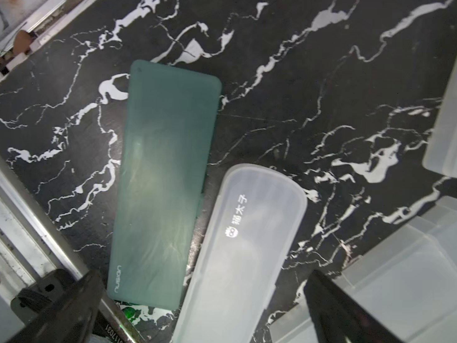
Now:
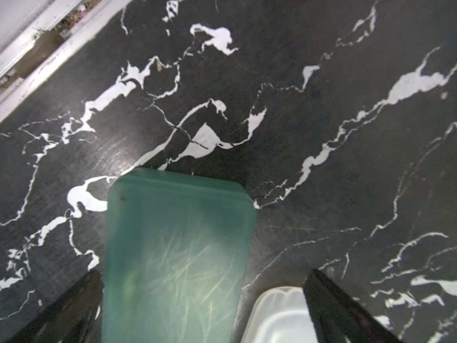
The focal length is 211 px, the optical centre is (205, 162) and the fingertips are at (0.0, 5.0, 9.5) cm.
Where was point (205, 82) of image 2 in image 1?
[195, 10]
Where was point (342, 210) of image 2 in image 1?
[283, 106]
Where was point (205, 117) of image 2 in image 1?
[194, 35]
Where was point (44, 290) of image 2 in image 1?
[76, 161]
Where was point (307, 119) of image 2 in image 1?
[259, 39]
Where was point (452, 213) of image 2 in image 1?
[356, 111]
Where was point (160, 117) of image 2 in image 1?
[165, 33]
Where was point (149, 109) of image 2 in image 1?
[157, 27]
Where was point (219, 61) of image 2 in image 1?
out of view
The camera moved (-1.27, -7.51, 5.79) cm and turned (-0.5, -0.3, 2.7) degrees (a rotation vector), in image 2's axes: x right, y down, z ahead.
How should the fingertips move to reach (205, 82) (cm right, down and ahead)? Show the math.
Match in image 1: (195, 10)
Lens distortion: small, but non-square pixels can throw off triangulation
Estimated depth ≈ 10.7 cm
Right of the camera ≈ 0.0 cm
Down from the camera ≈ -3.8 cm
From the fingertips = (right, down, depth) - fingertips = (0.0, -3.8, 10.7) - (0.0, 5.0, 9.5) = (0.0, -8.8, 1.2) cm
Would closing now pinch that exact spot? no
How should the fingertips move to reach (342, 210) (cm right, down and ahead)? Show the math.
Match in image 1: (283, 106)
Lens distortion: small
Without the rotation = (283, 106) rotated by (0.5, 0.3, -2.7) degrees = (282, 100)
Shift in y = 100 - 210 = -110 px
Pixels from centre = 100 - 162 = -62 px
Depth = (focal length × move down - pixels from centre × move ahead) / shift = (211 × (-7.51) - (-62) × 5.79) / (-110) = (-1584.61 - (-358.98)) / (-110) = -1225.63 / (-110) = 11.1 cm
Right of the camera ≈ 7.3 cm
Down from the camera ≈ 2.4 cm
From the fingertips = (right, down, depth) - fingertips = (7.3, 2.4, 11.1) - (0.0, 5.0, 9.5) = (7.3, -2.6, 1.6) cm
Would closing now pinch that exact spot? no
